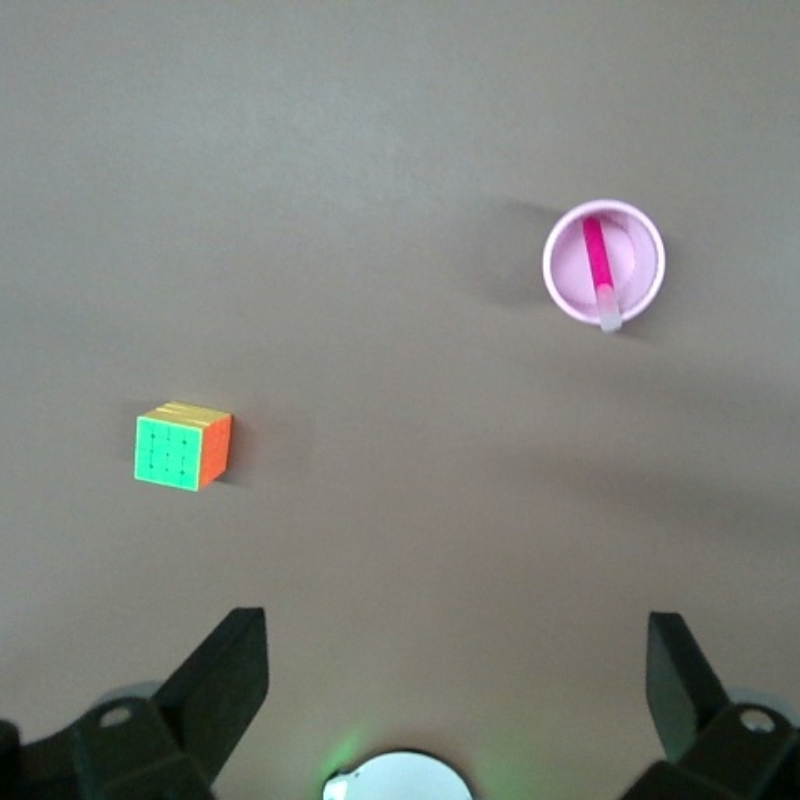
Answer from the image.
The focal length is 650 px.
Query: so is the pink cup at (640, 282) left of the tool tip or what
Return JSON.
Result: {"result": false}
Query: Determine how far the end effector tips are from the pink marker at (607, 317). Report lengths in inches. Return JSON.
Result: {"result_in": 14.1}
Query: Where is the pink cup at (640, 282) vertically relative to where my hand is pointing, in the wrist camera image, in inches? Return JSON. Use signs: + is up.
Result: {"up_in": 5.2}
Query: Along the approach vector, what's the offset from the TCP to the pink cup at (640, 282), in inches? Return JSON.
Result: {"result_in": 14.6}
